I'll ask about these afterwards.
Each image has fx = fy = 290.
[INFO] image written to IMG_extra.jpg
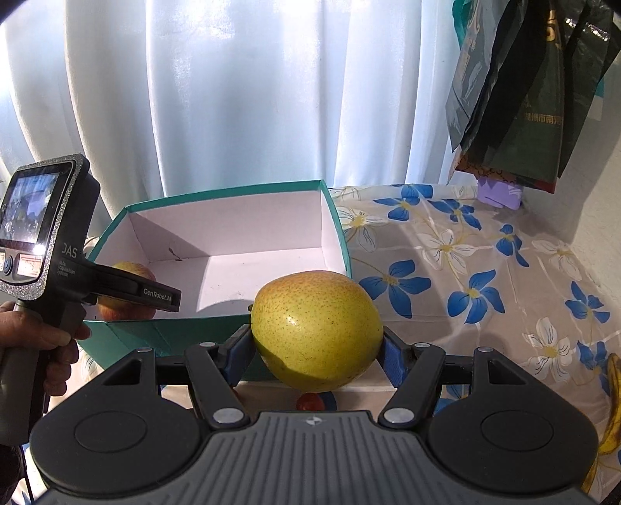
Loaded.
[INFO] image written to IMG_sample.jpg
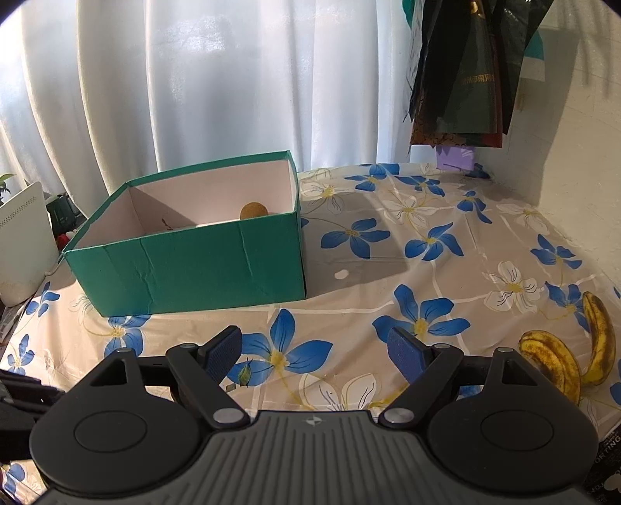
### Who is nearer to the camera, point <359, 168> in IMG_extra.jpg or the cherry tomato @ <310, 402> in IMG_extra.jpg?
Between the cherry tomato @ <310, 402> in IMG_extra.jpg and point <359, 168> in IMG_extra.jpg, the nearer to the camera turns out to be the cherry tomato @ <310, 402> in IMG_extra.jpg.

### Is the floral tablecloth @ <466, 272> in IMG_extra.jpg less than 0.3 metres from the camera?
No.

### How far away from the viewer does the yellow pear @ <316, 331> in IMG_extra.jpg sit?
The yellow pear @ <316, 331> in IMG_extra.jpg lies at roughly 0.106 metres from the camera.

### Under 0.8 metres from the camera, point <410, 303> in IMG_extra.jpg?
Yes.

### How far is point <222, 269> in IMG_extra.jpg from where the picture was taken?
Point <222, 269> in IMG_extra.jpg lies at roughly 0.393 metres from the camera.

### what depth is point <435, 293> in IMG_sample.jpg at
From the lens, point <435, 293> in IMG_sample.jpg is about 0.314 metres away.

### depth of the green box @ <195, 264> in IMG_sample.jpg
Relative to the camera, the green box @ <195, 264> in IMG_sample.jpg sits at a depth of 0.271 metres.

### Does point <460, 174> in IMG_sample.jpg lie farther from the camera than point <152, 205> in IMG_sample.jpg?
Yes.

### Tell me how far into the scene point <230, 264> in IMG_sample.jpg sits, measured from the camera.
Along the camera's viewing axis, point <230, 264> in IMG_sample.jpg is 0.277 metres out.

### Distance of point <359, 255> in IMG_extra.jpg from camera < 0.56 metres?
Yes.

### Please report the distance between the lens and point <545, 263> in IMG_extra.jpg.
The camera is separated from point <545, 263> in IMG_extra.jpg by 0.379 metres.

